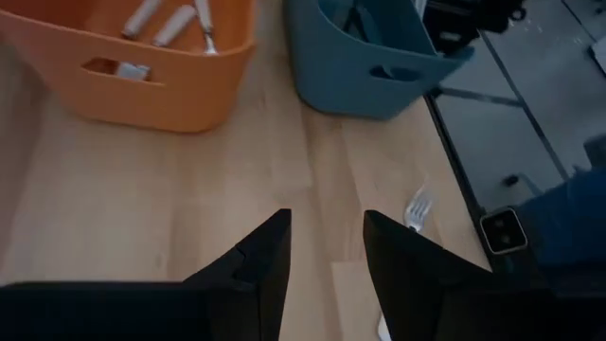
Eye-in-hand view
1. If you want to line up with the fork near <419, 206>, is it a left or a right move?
Right, as far as I can tell.
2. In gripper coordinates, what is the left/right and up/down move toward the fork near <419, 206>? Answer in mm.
It's 123 millimetres to the right and 103 millimetres down.
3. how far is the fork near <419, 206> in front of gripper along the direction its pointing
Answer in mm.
Something like 225 millimetres.
